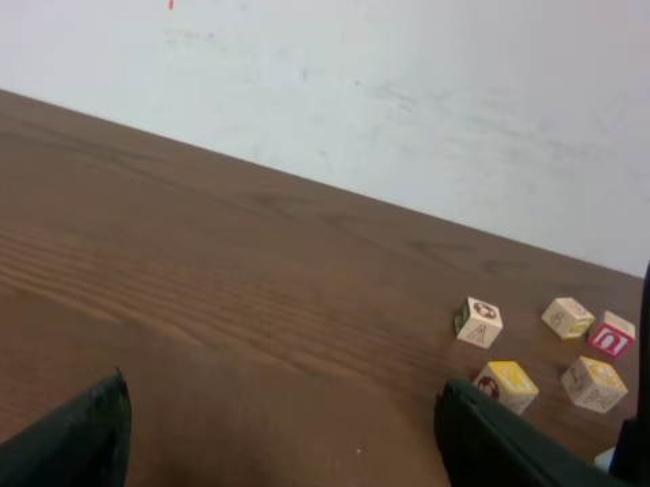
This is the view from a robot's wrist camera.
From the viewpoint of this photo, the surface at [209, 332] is 0.325 metres away.
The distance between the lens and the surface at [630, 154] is 0.581 metres.
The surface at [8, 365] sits 0.249 metres from the camera.
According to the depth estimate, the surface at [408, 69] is 0.533 metres from the camera.
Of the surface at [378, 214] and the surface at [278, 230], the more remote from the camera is the surface at [378, 214].
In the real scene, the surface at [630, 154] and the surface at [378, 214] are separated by 0.320 metres, point to point.
